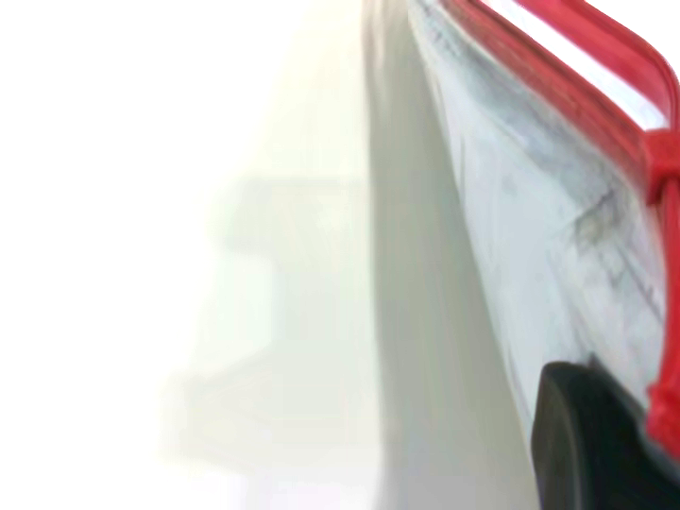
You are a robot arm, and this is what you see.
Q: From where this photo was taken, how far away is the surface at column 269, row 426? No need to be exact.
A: around 23 cm
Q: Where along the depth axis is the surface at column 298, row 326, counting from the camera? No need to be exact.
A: around 25 cm
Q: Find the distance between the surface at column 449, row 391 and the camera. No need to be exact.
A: around 24 cm
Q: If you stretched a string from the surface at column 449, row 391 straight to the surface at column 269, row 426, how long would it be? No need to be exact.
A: around 7 cm
